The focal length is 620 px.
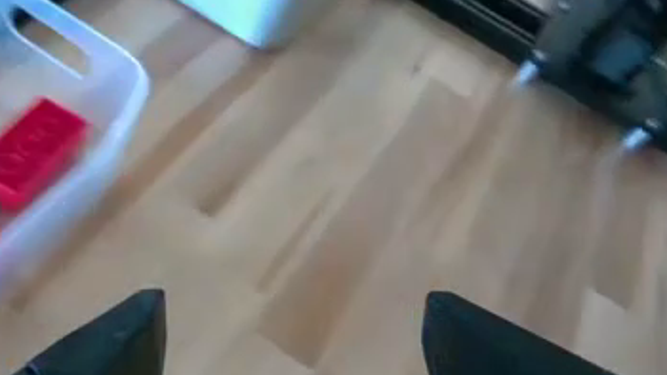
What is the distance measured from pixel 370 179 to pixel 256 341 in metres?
0.154

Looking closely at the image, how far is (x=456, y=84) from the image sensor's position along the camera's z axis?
0.542 meters

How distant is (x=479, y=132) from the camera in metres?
0.511

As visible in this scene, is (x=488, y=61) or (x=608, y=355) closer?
(x=608, y=355)

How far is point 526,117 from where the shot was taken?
548 millimetres

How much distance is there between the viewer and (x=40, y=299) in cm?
29.1

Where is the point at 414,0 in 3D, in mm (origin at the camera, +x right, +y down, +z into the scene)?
(73, -174, 602)

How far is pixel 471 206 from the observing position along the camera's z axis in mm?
453

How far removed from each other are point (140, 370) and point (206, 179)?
30.1 cm

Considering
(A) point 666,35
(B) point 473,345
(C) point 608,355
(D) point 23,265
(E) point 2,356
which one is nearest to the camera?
(B) point 473,345

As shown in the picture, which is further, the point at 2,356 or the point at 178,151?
the point at 178,151

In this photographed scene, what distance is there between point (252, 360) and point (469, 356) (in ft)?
0.799

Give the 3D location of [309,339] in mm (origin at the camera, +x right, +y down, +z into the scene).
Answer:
(-14, 84, 337)

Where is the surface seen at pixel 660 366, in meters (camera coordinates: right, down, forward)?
(0.209, 0.117, 0.424)

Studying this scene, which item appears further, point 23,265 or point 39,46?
point 39,46

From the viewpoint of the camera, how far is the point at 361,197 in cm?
41.9

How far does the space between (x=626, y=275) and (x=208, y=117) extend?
0.316 meters

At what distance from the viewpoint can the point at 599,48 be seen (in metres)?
0.575

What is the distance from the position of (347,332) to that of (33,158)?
197 millimetres

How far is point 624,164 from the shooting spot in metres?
0.557

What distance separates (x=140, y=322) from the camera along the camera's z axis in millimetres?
86

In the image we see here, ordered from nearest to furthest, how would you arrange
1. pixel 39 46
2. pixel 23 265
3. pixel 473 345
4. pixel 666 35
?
pixel 473 345
pixel 23 265
pixel 39 46
pixel 666 35

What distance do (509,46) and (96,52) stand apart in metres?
0.384
